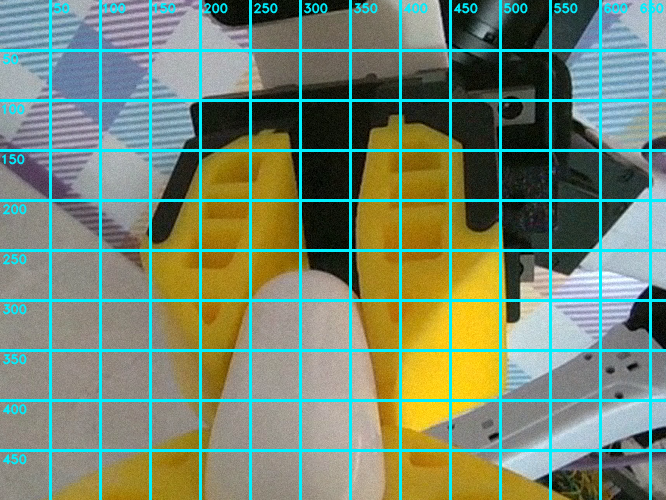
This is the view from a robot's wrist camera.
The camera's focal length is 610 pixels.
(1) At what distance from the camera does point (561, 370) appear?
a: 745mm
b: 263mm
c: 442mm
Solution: c
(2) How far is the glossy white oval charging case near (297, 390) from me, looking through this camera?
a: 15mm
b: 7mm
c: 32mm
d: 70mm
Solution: d
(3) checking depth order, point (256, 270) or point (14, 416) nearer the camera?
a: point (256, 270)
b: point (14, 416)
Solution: a
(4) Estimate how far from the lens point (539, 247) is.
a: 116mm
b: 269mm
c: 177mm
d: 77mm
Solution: b
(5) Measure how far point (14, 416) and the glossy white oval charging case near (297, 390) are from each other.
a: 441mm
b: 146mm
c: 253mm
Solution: a
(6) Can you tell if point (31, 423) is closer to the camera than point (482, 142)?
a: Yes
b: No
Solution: b
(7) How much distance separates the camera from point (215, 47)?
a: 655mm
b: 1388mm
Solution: a
